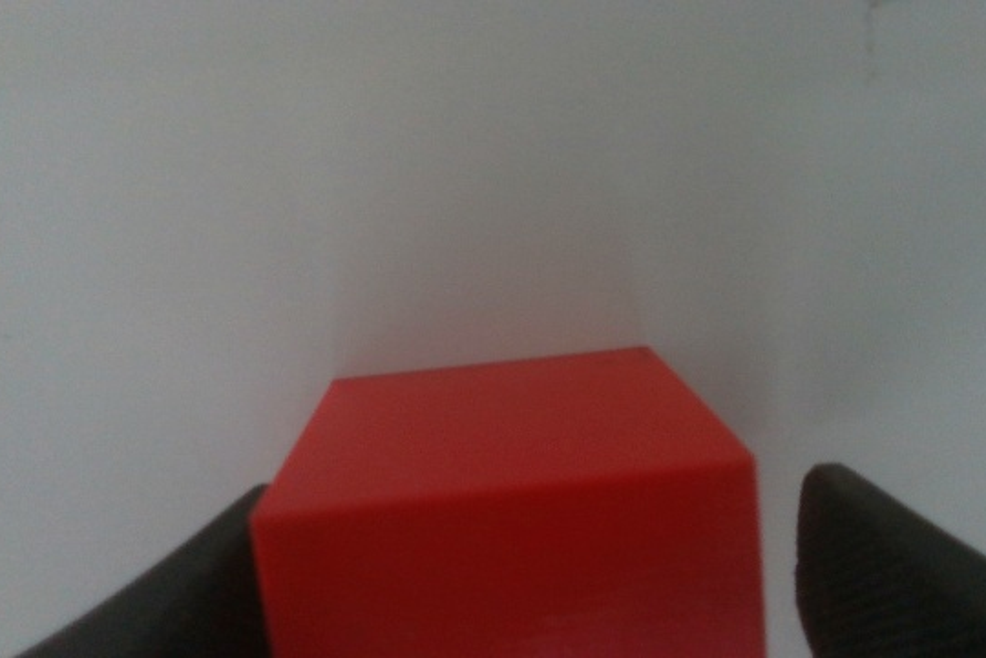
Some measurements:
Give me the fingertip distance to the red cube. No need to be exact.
It measures 3 centimeters.
